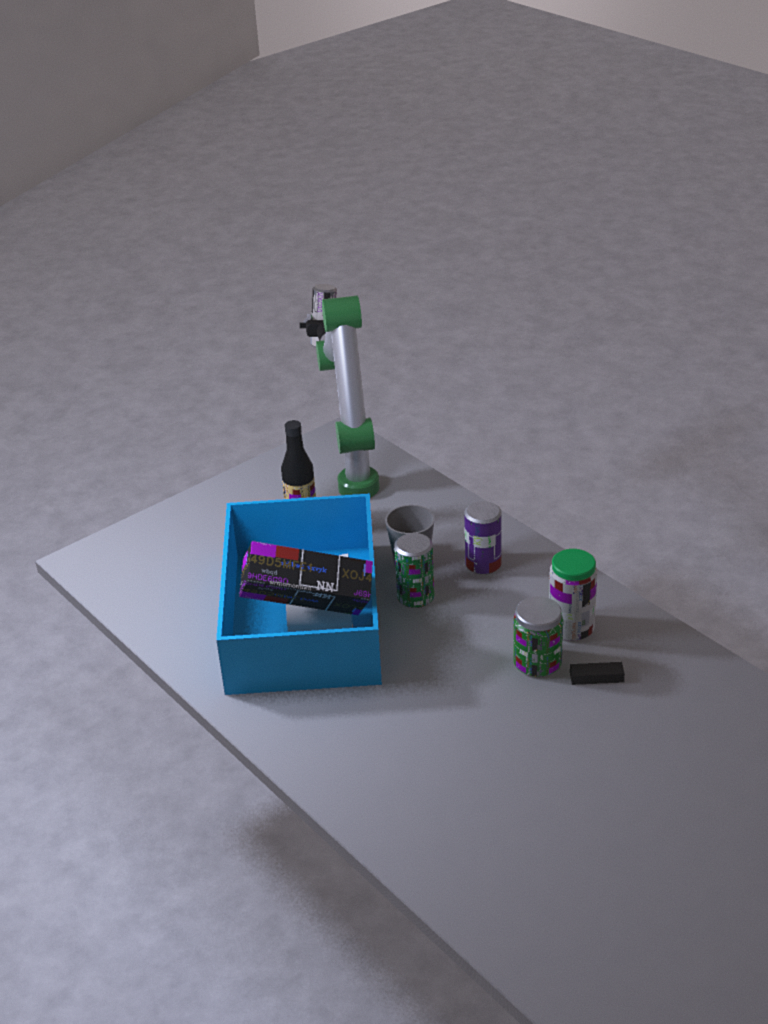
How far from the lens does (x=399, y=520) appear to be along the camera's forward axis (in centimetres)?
260.9

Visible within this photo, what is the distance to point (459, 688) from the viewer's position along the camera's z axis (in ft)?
7.719

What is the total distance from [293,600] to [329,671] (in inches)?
5.13

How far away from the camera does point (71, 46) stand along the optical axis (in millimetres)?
6097

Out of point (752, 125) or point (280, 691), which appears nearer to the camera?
point (280, 691)

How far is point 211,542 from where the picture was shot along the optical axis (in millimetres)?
2711

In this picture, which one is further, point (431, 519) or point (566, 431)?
point (566, 431)

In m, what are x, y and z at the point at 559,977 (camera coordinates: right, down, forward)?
(0.232, 0.614, 1.894)

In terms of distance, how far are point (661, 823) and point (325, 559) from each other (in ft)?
2.208

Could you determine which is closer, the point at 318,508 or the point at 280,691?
the point at 280,691

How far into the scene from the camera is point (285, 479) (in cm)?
264.7

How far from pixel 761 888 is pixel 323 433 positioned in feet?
4.535

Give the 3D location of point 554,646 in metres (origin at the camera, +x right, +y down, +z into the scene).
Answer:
(0.277, 0.218, 2.330)

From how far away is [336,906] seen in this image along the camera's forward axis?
2.949 metres

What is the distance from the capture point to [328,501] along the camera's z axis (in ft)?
8.543

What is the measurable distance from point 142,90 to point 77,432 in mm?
2703

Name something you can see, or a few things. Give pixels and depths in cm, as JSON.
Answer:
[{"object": "box", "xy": [306, 578], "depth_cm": 231.8}, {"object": "can", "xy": [483, 537], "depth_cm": 253.8}]

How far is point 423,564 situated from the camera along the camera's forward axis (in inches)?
97.16
